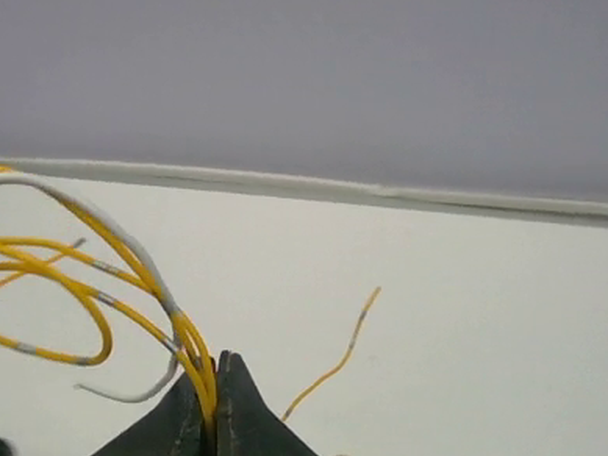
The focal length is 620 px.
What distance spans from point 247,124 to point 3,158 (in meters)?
0.367

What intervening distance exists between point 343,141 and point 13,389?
16.02 inches

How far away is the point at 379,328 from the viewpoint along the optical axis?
20.75 inches

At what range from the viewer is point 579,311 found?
52.8 centimetres

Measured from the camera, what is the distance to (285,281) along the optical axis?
0.579m

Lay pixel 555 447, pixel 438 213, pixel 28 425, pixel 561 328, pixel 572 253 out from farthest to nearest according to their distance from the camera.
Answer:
pixel 438 213, pixel 572 253, pixel 561 328, pixel 28 425, pixel 555 447

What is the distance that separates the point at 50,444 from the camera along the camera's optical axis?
0.458 m

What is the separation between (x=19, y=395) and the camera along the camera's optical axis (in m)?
0.495

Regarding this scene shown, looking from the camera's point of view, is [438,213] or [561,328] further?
[438,213]

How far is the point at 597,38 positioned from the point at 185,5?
365mm

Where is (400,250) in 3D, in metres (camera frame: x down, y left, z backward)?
(0.023, -0.090, -0.599)

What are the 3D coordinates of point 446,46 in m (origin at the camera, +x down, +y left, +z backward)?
(-0.159, -0.124, -0.579)

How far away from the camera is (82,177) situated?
0.767 meters

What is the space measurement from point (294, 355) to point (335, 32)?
11.80 inches

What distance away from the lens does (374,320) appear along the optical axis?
53.5 centimetres

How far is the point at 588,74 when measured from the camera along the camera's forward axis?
56.6 cm

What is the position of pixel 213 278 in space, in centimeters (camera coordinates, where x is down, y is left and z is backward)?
(4.9, 8.8, -58.9)

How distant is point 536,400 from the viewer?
465mm

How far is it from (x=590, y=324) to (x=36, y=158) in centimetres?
67.2

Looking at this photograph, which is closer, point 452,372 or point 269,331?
point 452,372

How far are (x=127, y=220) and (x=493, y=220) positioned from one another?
37.9cm

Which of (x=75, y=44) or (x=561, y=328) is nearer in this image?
(x=561, y=328)

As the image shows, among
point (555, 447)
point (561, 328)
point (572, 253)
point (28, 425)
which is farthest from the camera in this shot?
point (572, 253)
